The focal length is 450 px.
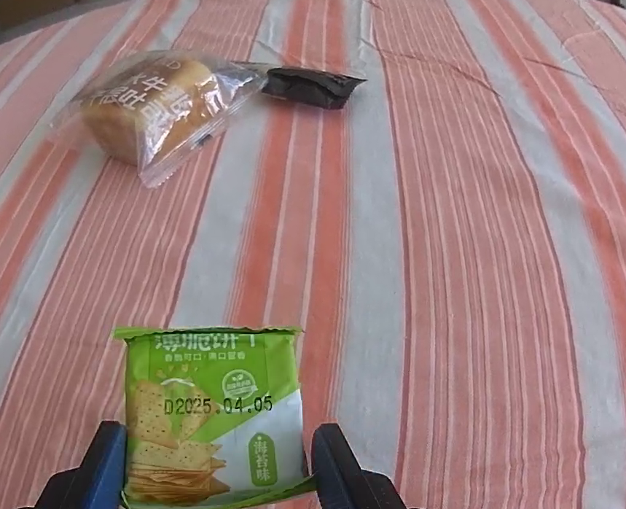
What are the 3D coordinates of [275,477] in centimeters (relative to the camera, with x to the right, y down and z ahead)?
(-0.8, 5.7, 10.5)

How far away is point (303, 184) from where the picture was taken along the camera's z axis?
0.25 meters

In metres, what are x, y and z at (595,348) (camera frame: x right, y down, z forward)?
(0.134, 0.037, 0.177)

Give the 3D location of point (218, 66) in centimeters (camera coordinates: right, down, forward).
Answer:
(-5.6, -12.4, 27.3)

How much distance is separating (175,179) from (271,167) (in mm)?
58

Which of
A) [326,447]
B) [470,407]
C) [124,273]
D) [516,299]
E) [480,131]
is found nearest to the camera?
[326,447]

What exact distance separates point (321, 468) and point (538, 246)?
170 millimetres

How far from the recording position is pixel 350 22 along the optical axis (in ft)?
1.24

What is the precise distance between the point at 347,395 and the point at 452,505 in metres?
0.06

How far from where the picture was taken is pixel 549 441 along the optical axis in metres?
0.15

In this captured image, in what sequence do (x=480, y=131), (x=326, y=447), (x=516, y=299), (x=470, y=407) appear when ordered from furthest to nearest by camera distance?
1. (x=480, y=131)
2. (x=516, y=299)
3. (x=470, y=407)
4. (x=326, y=447)

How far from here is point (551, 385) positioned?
0.556 feet

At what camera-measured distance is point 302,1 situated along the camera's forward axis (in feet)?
1.37

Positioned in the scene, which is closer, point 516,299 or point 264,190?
point 516,299

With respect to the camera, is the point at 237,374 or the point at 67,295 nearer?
the point at 237,374

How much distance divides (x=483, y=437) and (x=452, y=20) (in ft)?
1.20

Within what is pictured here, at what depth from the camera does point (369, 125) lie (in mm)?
277

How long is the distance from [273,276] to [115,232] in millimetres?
101

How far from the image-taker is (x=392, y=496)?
3.25 inches

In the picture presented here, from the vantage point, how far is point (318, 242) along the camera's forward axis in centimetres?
22.2

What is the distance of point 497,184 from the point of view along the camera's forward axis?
24.0 cm

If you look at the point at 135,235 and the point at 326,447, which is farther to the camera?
the point at 135,235

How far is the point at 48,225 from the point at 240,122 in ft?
0.47
